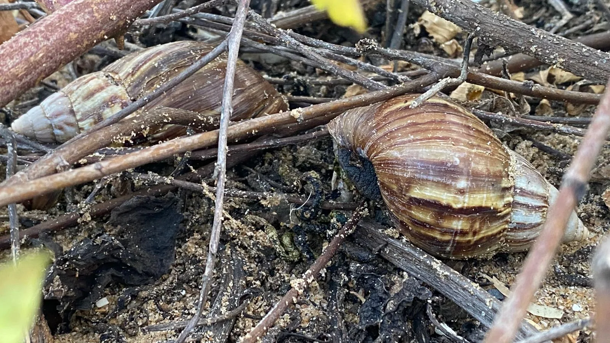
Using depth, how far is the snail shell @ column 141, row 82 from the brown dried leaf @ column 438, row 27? roughly 11.2cm
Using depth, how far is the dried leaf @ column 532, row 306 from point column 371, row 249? roughly 4.4cm
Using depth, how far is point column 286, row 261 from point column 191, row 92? roughly 5.9cm
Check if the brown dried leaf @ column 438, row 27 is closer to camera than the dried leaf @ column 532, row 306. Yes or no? no
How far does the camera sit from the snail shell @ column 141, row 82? The depth is 18.2cm.
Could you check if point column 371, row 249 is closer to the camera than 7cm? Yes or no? no
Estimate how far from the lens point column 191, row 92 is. Around 18.1cm.
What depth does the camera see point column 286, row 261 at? Around 16.9cm.
